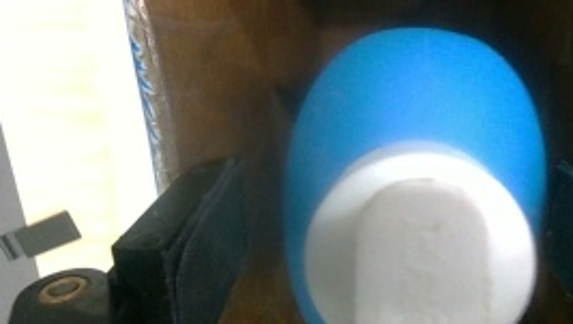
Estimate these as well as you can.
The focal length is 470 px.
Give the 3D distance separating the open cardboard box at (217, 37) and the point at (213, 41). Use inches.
0.1 inches
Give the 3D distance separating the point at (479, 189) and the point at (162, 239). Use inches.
1.7 inches
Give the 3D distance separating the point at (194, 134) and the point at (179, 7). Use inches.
1.1 inches
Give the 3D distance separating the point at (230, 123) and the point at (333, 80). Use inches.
1.9 inches
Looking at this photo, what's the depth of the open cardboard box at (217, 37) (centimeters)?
11.8 centimeters
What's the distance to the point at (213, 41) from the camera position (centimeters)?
11.6 centimeters
